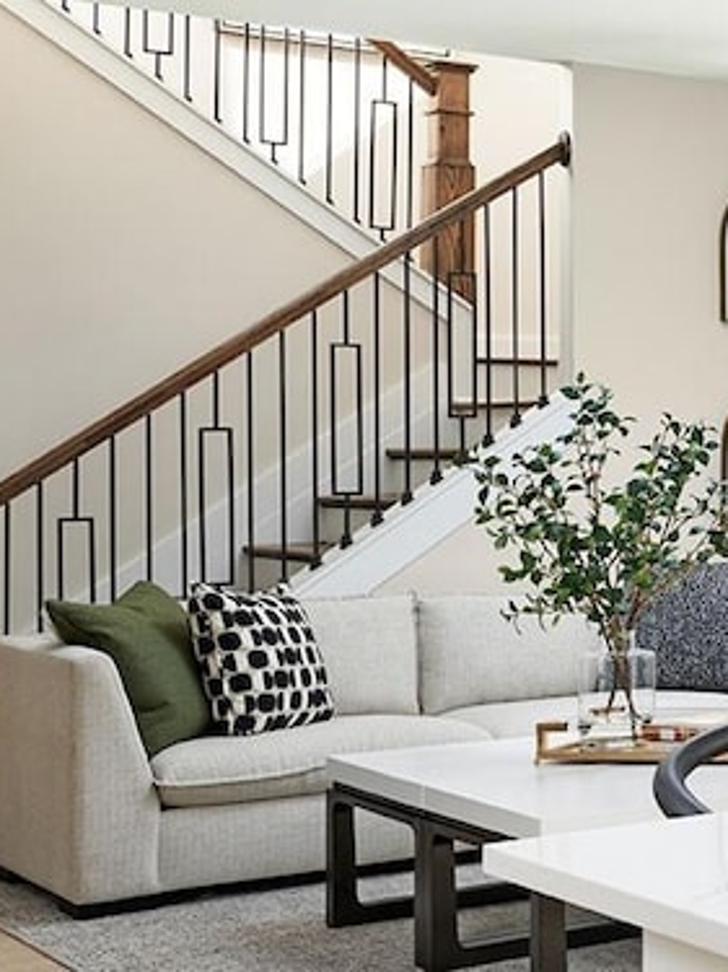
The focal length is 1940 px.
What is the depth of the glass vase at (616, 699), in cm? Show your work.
Opposite edges: (633, 645), (632, 739)
Physical size ≈ 22.0 cm
Size in pixels = √((633 - 632)² + (739 - 645)²) = 94 px
Distance from the camera = focal length × physical size / size in pixels = 1940 × 22.0 / 94 = 454.0 cm
